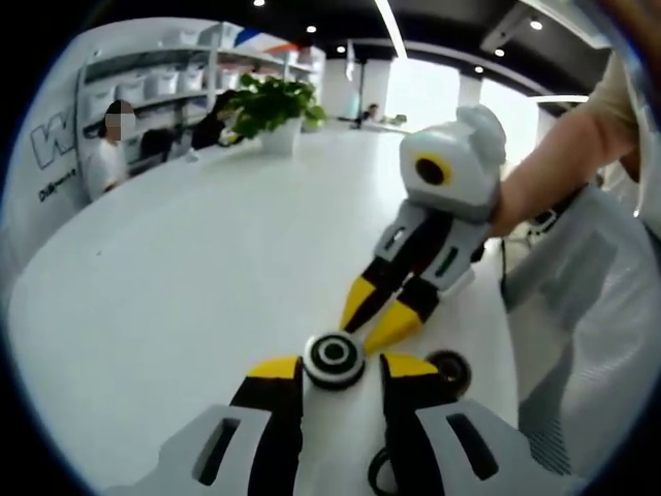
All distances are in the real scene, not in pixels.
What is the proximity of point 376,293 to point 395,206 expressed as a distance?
0.841ft

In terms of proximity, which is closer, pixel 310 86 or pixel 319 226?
pixel 319 226

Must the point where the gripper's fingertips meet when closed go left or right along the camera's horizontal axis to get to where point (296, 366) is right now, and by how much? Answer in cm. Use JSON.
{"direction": "left", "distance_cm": 2.3}

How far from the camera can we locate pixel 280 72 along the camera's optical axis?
2.531m

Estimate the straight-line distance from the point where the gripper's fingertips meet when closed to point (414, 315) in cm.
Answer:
5.5

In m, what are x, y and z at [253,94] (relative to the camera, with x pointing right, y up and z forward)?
(-0.271, 0.514, 0.533)

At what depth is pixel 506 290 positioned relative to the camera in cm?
22.0

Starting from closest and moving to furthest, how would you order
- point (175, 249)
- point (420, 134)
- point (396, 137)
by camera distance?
point (420, 134), point (175, 249), point (396, 137)

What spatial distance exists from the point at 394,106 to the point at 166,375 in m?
5.499

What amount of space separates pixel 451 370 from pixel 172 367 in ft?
0.695

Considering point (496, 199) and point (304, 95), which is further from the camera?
point (304, 95)

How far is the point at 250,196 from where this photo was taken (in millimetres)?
381

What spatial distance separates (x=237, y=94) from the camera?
21.49 inches

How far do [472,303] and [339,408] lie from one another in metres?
0.173

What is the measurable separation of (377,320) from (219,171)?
590 mm

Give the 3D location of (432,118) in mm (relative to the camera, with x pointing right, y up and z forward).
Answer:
(2175, 3116, 4008)

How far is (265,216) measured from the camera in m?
0.319

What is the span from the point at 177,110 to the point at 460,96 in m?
5.424

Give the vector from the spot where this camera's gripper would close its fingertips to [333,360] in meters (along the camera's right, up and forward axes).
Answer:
(-0.006, -0.010, 0.015)

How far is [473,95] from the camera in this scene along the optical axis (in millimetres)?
3374

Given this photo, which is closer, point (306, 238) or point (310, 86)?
point (306, 238)

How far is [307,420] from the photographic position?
4.39 inches

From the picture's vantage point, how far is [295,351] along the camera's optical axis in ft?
0.504

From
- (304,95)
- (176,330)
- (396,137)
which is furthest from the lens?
(396,137)

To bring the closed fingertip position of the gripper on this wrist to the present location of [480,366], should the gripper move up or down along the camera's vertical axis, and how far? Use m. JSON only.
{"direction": "down", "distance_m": 0.039}

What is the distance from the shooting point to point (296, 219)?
0.316 meters

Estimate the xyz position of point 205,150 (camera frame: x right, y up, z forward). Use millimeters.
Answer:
(-662, 517, 862)
